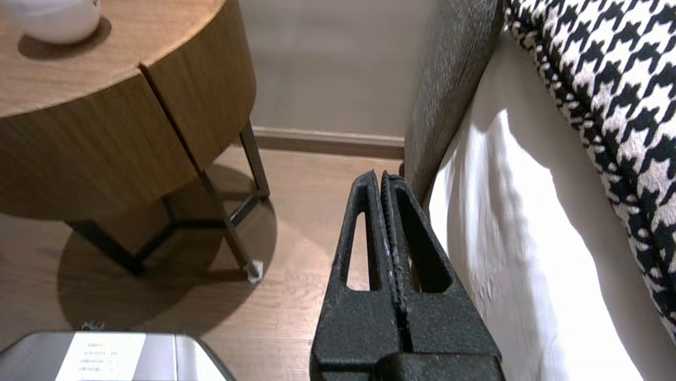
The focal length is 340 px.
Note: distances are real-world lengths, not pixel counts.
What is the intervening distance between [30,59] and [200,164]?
17.8 cm

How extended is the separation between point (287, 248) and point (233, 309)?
0.168 meters

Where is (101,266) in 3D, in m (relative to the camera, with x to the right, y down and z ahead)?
(-0.523, 0.161, 0.749)

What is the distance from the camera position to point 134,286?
725mm

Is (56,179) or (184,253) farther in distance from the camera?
(184,253)

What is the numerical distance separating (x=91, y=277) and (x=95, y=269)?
0.76 inches

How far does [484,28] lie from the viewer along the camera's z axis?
339mm

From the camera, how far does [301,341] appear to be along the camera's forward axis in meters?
0.665

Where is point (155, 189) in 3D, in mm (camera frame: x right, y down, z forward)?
(-210, -5, 388)

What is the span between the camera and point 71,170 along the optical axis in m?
0.317

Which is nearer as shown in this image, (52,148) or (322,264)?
(52,148)

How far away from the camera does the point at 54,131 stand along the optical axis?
0.287 m

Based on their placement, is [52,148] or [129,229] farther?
[129,229]

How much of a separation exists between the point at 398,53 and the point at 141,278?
72.0 centimetres

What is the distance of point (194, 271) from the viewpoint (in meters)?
0.745

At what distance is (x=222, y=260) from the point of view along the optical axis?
0.760 metres

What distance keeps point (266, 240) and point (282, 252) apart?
0.049 m

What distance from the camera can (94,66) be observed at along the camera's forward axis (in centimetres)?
30.0

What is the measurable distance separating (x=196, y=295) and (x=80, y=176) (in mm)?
455

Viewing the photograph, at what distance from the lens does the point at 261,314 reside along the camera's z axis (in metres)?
0.693

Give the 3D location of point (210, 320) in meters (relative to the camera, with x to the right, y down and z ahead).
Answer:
(-0.257, 0.257, 0.686)
